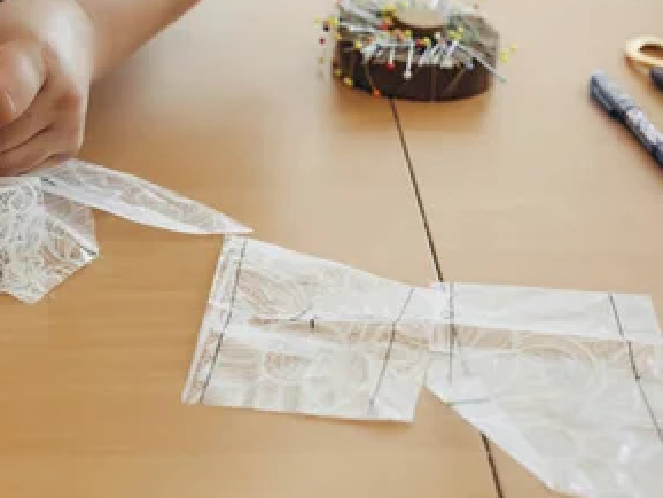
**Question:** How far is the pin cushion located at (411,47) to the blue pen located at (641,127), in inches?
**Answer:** 6 in

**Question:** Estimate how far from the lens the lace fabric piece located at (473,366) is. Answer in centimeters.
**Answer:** 119 cm

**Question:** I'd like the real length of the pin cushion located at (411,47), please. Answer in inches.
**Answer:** 5 in

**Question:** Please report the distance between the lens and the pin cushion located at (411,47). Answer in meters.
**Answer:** 1.48 m

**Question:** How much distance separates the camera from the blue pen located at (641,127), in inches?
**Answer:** 56 in

